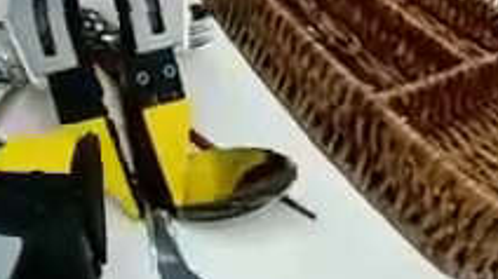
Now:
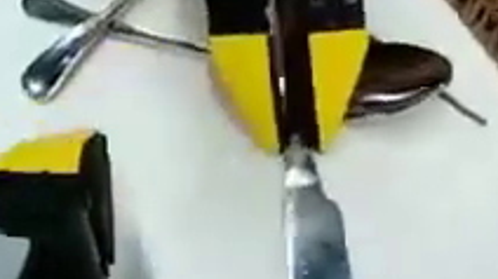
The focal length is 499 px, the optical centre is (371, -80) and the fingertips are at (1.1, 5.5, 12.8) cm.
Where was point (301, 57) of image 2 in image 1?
[140, 131]
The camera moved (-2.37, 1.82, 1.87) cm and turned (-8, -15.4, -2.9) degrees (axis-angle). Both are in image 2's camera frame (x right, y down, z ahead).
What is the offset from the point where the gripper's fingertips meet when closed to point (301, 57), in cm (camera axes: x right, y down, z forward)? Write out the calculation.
In image 1: (140, 131)
Lens distortion: too large to triangulate
Depth ≈ 17.4 cm
Right of the camera ≈ -2.5 cm
Down from the camera ≈ 5.0 cm
From the fingertips = (right, down, depth) − fingertips = (-2.5, 5.0, 17.4) − (1.1, 5.5, 12.8) = (-3.6, -0.5, 4.6) cm
Between the fingers? no
